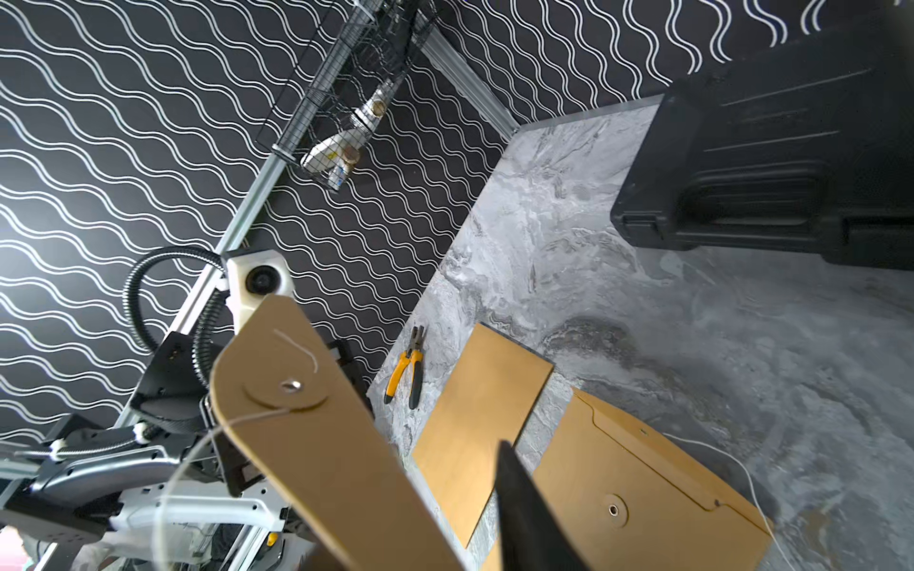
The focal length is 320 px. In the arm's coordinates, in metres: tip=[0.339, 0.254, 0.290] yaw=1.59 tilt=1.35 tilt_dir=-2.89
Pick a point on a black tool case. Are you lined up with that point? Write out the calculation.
Black tool case: pixel (776, 157)
Going straight down, the gripper lands at: (724, 561)
Offset right in the picture: about 0.178 m
Offset up in the picture: about 0.226 m
Picture right, in the arm's axes = (cos(yaw), sin(yaw)) = (cos(1.59), sin(1.59)) = (-0.019, 1.000)
Picture up, in the arm's axes = (-sin(yaw), cos(yaw)) = (-1.000, -0.019)
Move = offset right * picture right + offset up * picture up = 0.178 * (-0.019, 1.000) + 0.226 * (-1.000, -0.019) = (-0.229, 0.174) m
Target = tip + move = (0.339, 0.254) + (-0.229, 0.174) = (0.110, 0.428) m
Distance to move = sqrt((-0.229)^2 + 0.174^2) = 0.288 m
Lined up (within 0.02 m)? 0.288 >= 0.02, so no
